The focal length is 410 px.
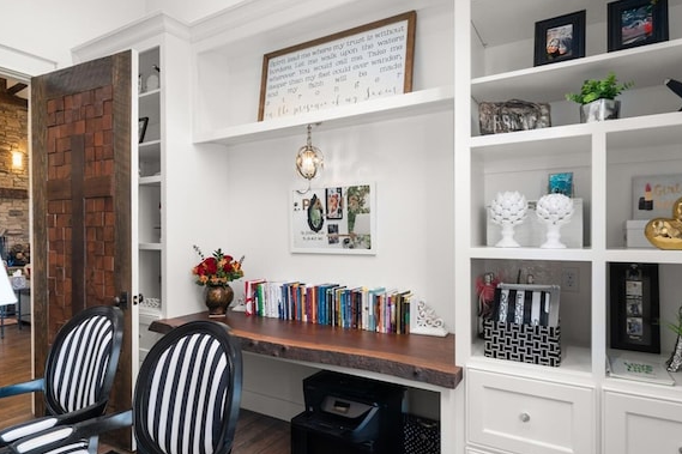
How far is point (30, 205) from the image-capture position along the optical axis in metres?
2.87

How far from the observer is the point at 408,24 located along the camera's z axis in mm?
2327

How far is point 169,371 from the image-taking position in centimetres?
154

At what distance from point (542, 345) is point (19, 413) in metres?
3.46

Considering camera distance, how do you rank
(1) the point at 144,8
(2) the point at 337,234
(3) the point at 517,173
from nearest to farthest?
1. (3) the point at 517,173
2. (2) the point at 337,234
3. (1) the point at 144,8

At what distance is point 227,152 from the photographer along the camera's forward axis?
3080mm

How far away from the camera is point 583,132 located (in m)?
1.49

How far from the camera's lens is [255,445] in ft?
8.26

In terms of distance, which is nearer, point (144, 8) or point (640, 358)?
point (640, 358)

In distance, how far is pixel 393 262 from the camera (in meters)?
2.40

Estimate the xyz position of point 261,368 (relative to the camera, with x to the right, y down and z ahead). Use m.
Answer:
(-0.56, 1.00, 2.91)

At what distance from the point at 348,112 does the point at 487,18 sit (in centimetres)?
79

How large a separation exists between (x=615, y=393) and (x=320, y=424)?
129 cm

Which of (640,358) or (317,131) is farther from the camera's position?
(317,131)

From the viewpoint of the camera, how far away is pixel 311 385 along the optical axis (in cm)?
215

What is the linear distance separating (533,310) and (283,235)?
1.69 m

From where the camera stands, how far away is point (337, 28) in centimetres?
258

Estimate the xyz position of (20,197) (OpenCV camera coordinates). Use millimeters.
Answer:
(-5521, -512, 7293)

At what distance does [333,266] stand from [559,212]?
1396mm

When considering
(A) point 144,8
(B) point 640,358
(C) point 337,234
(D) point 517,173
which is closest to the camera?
(B) point 640,358

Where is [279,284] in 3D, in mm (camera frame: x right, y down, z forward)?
(-394, 374, 2684)

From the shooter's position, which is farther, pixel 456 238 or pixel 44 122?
pixel 44 122

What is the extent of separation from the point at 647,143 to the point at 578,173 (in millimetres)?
278
